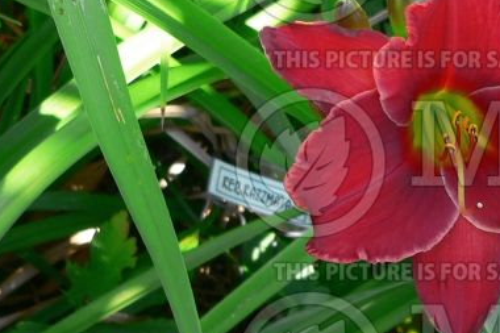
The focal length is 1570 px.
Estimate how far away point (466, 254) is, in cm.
59.5
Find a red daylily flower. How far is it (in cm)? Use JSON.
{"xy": [448, 140], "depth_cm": 58.6}
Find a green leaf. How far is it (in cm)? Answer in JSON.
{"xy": [113, 109], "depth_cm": 53.8}
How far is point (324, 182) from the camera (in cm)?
56.4
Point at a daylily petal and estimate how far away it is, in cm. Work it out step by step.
Location: (366, 188)
Opposite edges: (323, 121), (409, 254)
Apparent span = sqrt((409 - 323)**2 + (254 - 121)**2) = 158 px
True span ~ 5.8 cm
Depth = focal length * true span / apparent span = 1570 * 5.8 / 158 = 57.6 cm
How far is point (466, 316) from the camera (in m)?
0.592
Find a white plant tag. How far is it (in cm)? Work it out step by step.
Location: (251, 191)
Opposite edges: (209, 171), (311, 221)
Apparent span = sqrt((311 - 209)**2 + (221 - 171)**2) = 114 px
True span ~ 5.1 cm
Depth = focal length * true span / apparent span = 1570 * 5.1 / 114 = 70.2 cm
